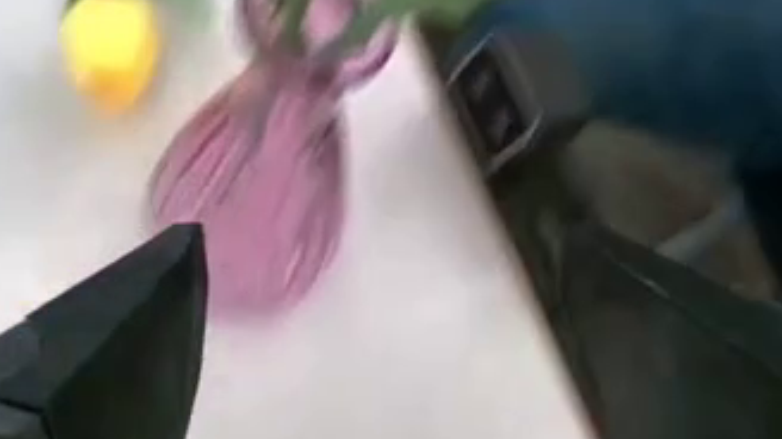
> Lateral offset direction of the yellow tulip located at (110, 39) relative to the TCP: left or right? Tell me briefly.
Easy: left.
> how far do I still have to push forward to be even with the yellow tulip located at (110, 39)
Answer in a sentence.
The yellow tulip located at (110, 39) is 0.176 m ahead.
